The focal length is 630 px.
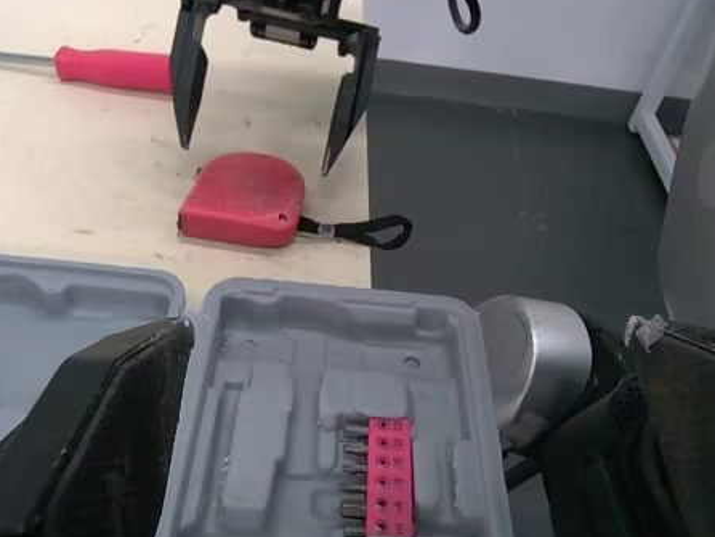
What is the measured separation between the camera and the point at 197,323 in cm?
25.8

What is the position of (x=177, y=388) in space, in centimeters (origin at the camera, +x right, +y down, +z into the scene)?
(-2.6, 1.8, 9.2)

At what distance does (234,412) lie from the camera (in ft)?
0.782

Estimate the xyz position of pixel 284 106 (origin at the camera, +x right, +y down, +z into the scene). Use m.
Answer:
(-0.047, -0.103, 0.405)

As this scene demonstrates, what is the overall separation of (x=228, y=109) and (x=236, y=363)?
20.0cm

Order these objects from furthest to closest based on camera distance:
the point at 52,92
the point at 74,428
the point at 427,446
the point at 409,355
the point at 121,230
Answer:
the point at 52,92 → the point at 121,230 → the point at 409,355 → the point at 427,446 → the point at 74,428

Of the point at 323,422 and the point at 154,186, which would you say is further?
the point at 154,186

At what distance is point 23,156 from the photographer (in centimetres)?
34.9

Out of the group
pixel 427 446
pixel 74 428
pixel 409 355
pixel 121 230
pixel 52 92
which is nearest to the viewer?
pixel 74 428

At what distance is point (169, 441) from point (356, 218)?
0.852ft

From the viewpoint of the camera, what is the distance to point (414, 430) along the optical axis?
9.65 inches

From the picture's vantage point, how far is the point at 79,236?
312 millimetres

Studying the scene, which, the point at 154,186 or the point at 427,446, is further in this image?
the point at 154,186

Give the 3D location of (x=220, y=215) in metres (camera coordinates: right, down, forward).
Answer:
(-0.068, -0.026, 0.313)

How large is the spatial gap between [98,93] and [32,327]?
189 millimetres

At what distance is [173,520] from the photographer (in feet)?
0.665

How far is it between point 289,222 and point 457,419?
12.9cm

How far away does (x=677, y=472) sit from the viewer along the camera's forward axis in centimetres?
8.8

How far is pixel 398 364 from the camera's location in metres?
0.268

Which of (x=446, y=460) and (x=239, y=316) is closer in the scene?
(x=446, y=460)

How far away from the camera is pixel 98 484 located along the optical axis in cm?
6.6

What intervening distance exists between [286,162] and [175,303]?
0.112 metres

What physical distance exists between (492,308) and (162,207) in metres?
0.205
